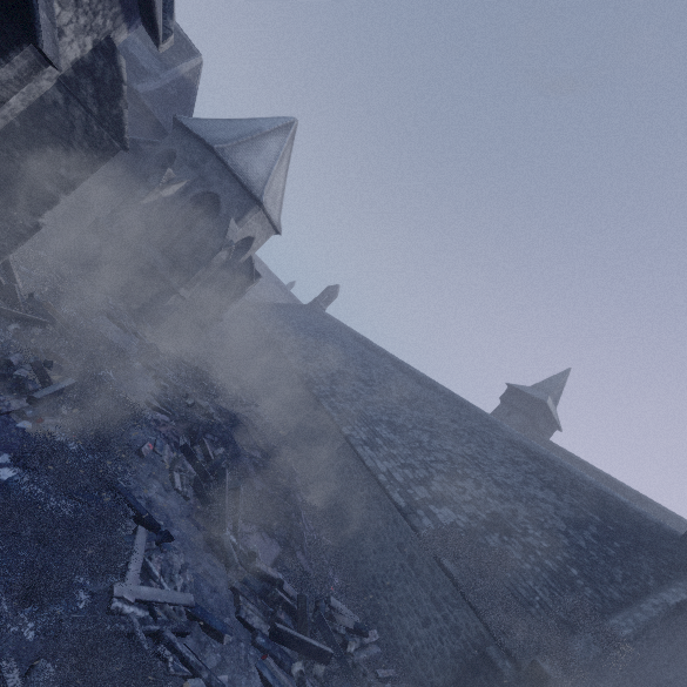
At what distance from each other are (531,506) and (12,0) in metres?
17.2

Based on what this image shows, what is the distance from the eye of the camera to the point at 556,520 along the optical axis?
43.2ft

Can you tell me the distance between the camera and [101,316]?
1357 cm

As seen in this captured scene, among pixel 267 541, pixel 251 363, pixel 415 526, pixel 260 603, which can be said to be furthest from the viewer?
pixel 251 363

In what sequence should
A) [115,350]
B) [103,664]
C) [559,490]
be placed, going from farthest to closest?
[559,490] → [115,350] → [103,664]

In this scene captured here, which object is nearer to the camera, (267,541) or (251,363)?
(267,541)

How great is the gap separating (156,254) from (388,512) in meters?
14.2

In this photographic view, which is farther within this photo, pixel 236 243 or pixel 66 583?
pixel 236 243

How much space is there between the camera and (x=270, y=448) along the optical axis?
14.9 metres

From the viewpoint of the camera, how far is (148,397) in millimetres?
11364

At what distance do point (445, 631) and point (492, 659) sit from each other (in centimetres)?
149

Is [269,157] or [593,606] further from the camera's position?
[269,157]

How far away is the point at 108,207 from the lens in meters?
16.2

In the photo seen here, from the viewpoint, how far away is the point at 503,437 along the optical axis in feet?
62.7

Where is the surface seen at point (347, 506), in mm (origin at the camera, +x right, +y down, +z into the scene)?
(139, 6435, 14811)

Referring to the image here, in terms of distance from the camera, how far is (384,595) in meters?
11.5

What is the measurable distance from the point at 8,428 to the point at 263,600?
18.8ft

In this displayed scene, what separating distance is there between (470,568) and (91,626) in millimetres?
9174

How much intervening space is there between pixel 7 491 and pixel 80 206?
1463cm

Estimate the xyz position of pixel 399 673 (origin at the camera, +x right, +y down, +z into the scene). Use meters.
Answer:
(1.45, 8.47, 9.64)

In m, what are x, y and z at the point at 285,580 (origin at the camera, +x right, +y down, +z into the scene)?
(-1.31, 5.42, 8.58)

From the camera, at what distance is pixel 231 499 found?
955 cm

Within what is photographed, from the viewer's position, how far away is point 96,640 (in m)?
4.40
